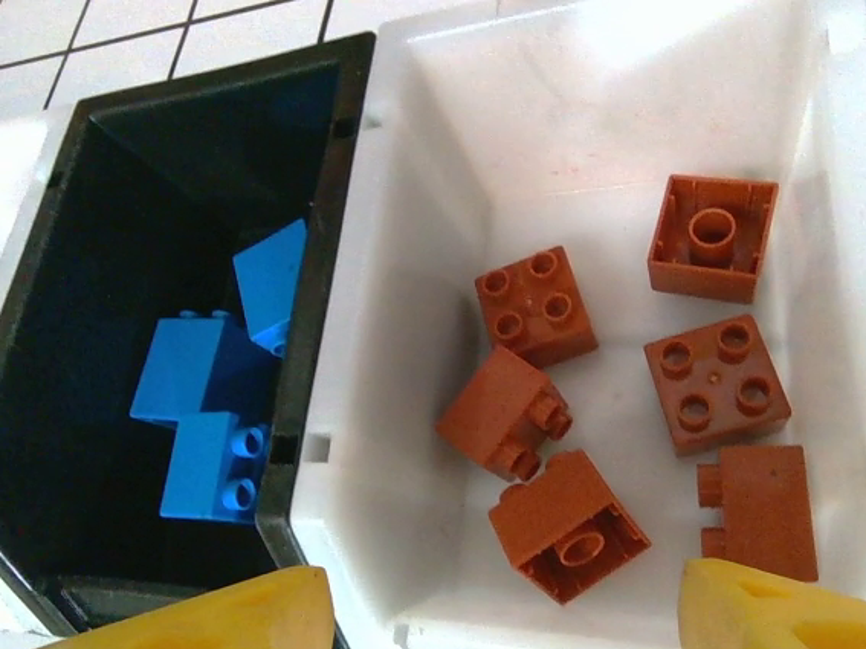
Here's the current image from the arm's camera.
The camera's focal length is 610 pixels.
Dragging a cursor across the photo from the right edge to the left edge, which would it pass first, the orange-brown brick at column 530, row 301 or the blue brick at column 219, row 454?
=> the orange-brown brick
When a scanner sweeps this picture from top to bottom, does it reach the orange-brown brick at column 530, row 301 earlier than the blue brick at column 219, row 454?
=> yes
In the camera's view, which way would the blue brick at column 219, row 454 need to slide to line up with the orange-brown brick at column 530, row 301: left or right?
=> right
